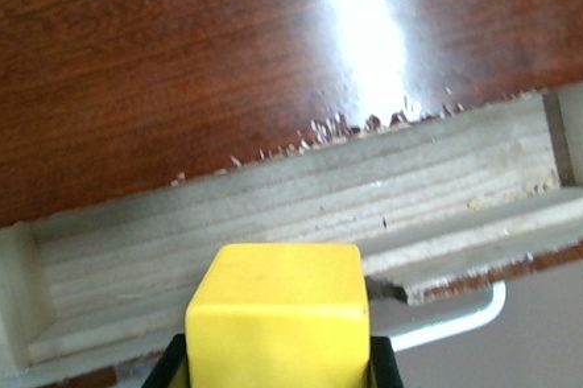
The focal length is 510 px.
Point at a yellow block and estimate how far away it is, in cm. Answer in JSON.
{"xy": [278, 331], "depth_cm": 13.5}
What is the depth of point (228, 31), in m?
0.196
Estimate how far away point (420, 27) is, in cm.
20.4
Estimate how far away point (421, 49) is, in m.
0.204
